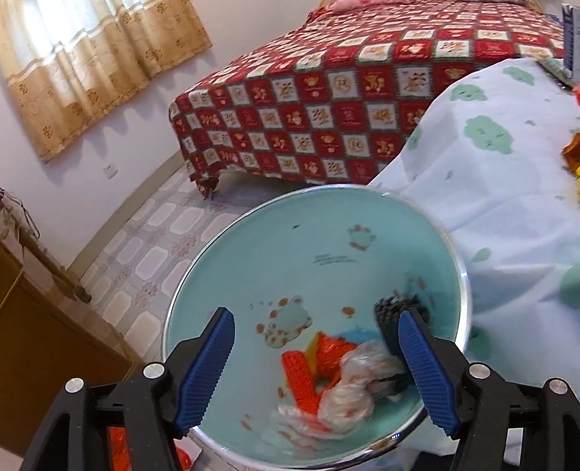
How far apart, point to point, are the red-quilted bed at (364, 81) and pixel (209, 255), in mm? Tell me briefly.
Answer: From the red-quilted bed at (364, 81) to pixel (209, 255) it is 616 mm.
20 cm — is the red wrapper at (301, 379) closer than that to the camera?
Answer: Nope.
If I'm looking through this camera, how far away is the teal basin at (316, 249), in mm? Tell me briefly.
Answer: Seen from the camera, the teal basin at (316, 249) lies at a depth of 302 mm.
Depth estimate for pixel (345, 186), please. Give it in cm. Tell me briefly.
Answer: From the lens, pixel (345, 186) is about 24.6 cm away.
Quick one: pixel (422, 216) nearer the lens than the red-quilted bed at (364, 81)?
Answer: Yep.
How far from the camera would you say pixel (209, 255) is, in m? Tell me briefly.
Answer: The range from the camera to pixel (209, 255) is 0.257 m.
